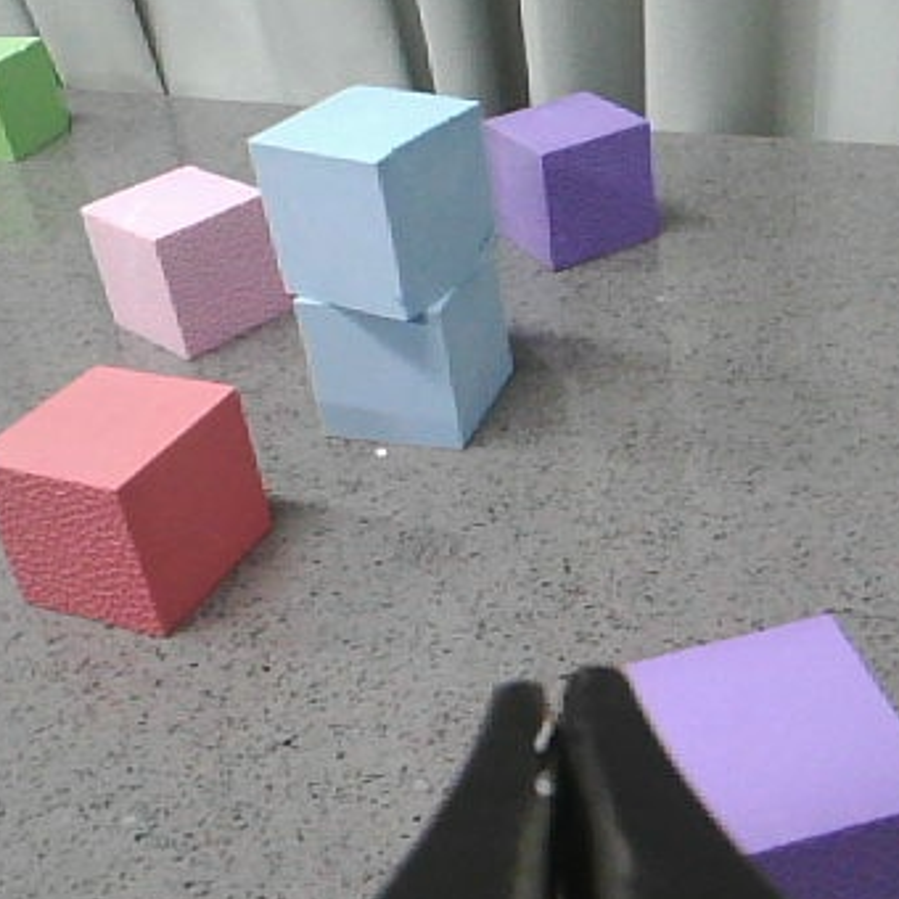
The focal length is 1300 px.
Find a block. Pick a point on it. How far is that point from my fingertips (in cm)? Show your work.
Where the fingertips would meet: pixel (583, 776), depth ≈ 11.7 cm
Block: pixel (125, 501), depth ≈ 39.7 cm
Ahead = object depth − fingertip depth = 39.7 − 11.7 = 28.0 cm
Right of the fingertips ≈ -13.2 cm
Down from the fingertips ≈ -0.7 cm
Total distance = √(ahead² + right² + down²) = √(28.0² + (-13.2)² + (-0.7)²) = 31.0 cm
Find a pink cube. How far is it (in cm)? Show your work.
Pixel: (183, 252)
Edges: (160, 176), (215, 347)
Apparent size = √((215 − 160)² + (347 − 176)²) = 180 px
Actual size ≈ 8.5 cm
Depth = focal length × actual size ÷ apparent size = 1300 × 8.5 ÷ 180 = 61.4 cm
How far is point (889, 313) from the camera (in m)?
0.557
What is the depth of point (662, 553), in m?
0.437
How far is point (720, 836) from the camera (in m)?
0.086
